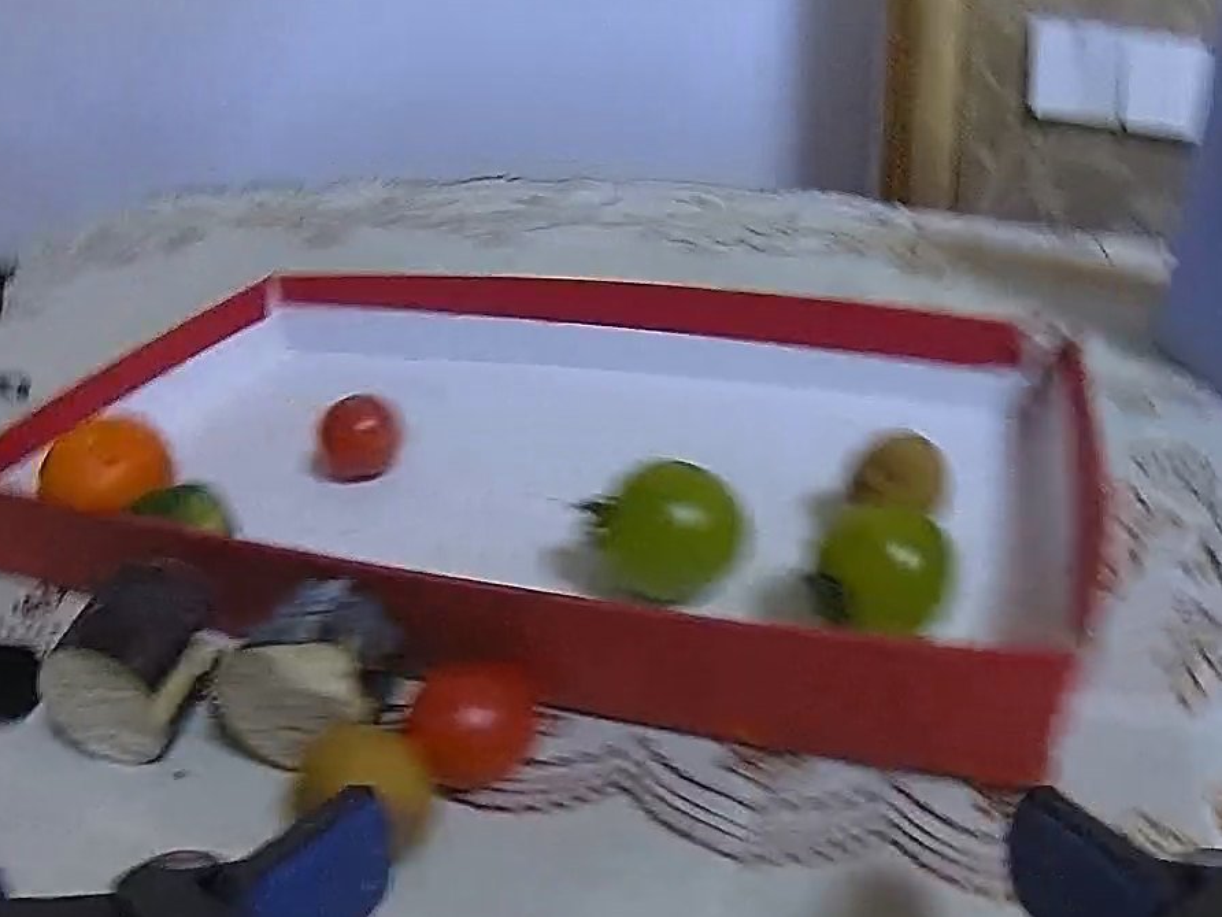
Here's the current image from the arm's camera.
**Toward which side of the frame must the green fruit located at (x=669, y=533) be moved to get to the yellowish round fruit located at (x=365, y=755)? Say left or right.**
Left

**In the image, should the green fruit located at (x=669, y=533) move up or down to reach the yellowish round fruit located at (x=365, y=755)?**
Down

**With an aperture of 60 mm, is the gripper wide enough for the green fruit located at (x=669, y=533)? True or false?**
True

